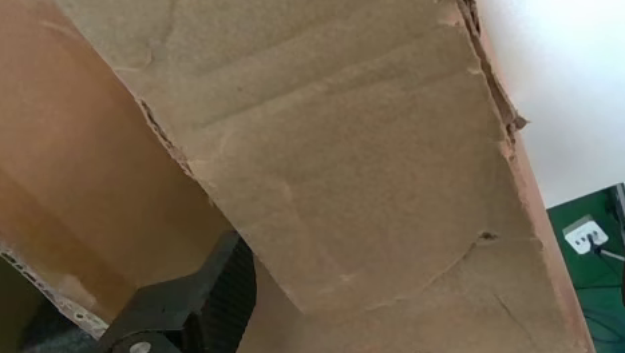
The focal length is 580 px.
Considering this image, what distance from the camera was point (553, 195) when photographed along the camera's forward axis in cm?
38.2

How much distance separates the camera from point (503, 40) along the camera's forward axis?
0.324 meters

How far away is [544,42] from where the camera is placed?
1.051 ft

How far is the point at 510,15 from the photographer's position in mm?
315

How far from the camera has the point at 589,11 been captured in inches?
12.10

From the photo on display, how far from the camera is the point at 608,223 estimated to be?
110.1 centimetres

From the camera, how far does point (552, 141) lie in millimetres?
357

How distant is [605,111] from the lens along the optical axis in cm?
34.1

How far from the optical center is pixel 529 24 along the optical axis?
31.7cm
